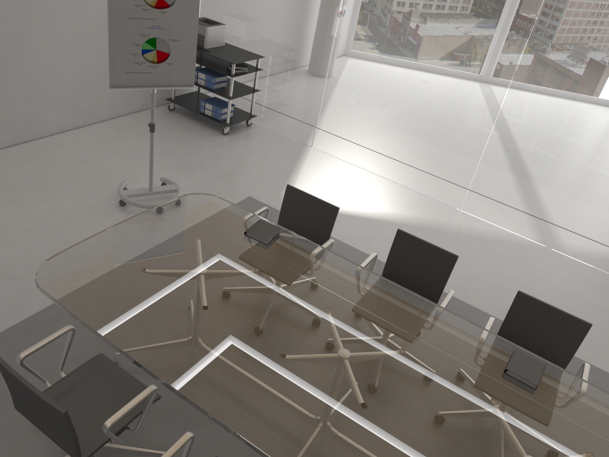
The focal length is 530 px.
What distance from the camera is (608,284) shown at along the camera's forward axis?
4.87m

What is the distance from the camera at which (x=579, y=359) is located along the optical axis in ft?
12.8

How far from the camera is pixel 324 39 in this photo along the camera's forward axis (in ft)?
18.6

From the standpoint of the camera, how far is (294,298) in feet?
9.16

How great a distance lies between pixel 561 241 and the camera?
516 cm

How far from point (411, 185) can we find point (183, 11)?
118 inches

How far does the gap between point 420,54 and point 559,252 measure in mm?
2385

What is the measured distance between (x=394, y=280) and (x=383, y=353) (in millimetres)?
1035

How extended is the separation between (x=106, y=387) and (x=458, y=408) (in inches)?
63.8

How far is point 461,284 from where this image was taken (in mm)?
4446

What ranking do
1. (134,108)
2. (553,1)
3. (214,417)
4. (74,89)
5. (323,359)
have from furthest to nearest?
(134,108), (74,89), (553,1), (323,359), (214,417)

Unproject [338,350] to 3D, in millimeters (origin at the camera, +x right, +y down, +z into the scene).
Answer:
(164, 586, 2528)

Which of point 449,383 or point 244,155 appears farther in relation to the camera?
point 244,155

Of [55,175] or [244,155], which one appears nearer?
[55,175]

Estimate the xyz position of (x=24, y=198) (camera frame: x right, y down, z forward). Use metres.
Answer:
(-2.32, -0.25, 4.37)

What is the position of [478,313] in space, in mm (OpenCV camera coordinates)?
(1367, 670, 4143)

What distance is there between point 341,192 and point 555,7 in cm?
250

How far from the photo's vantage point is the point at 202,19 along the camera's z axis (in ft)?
20.0

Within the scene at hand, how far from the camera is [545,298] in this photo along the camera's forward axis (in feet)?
14.7

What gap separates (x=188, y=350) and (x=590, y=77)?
161 inches

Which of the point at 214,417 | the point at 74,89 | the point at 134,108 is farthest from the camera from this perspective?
the point at 134,108

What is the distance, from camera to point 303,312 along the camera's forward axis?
2710 mm
